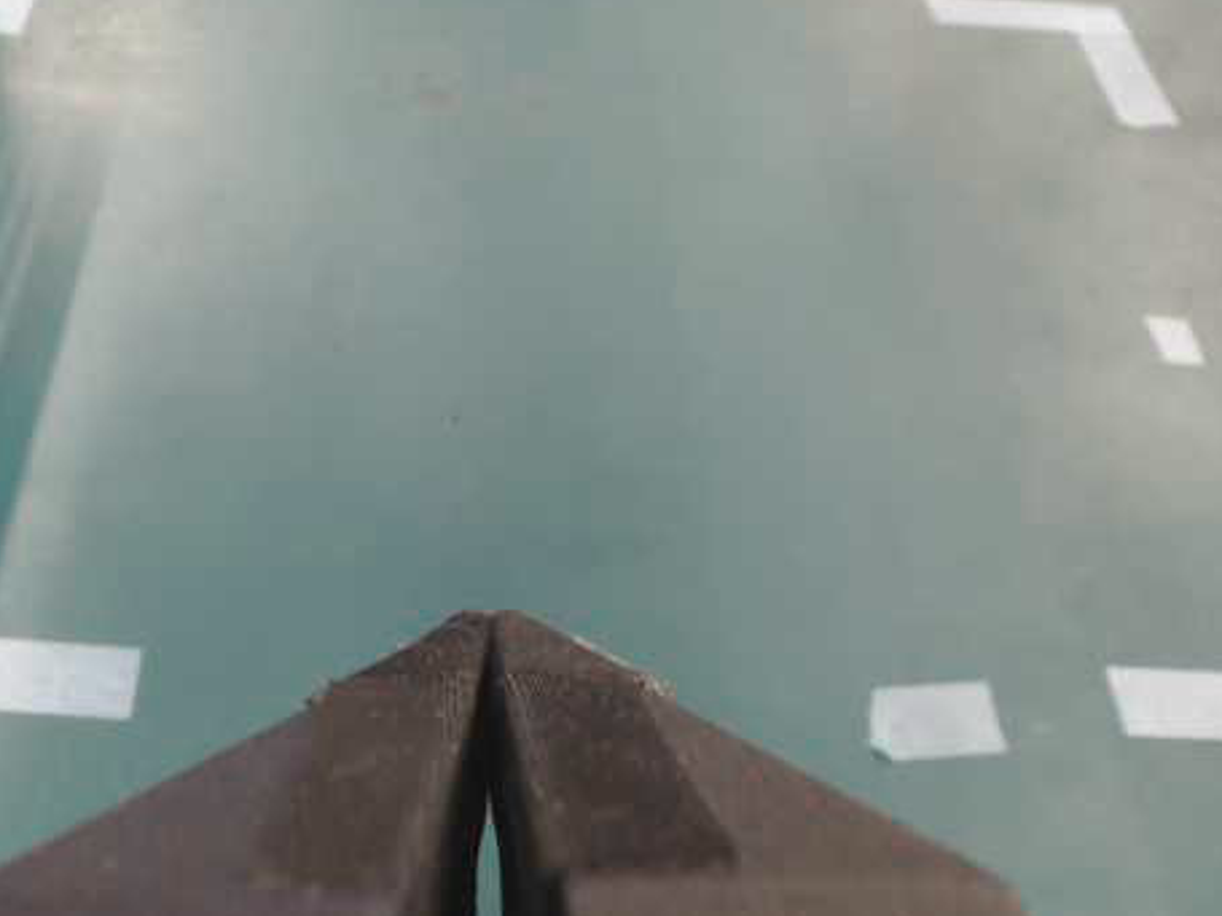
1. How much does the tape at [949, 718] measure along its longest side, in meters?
Approx. 0.026 m.
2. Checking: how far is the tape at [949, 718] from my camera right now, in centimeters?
Approx. 33.1 cm.
